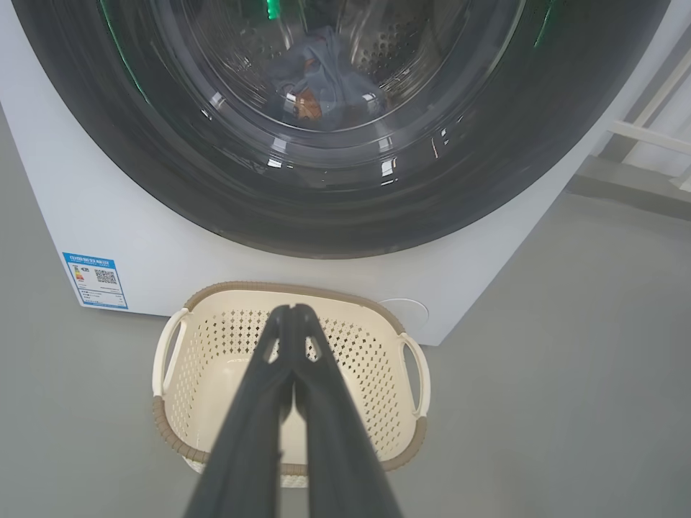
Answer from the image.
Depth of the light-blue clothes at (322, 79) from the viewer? 35.1 centimeters
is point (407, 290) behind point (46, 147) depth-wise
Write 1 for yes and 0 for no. 1
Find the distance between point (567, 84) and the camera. 27.2 centimeters
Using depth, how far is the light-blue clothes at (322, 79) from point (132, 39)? 17.8 centimeters
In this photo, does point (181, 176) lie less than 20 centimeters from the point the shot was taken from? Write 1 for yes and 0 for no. 0
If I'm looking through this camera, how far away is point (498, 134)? 30.1 centimeters
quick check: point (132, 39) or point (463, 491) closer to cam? point (132, 39)
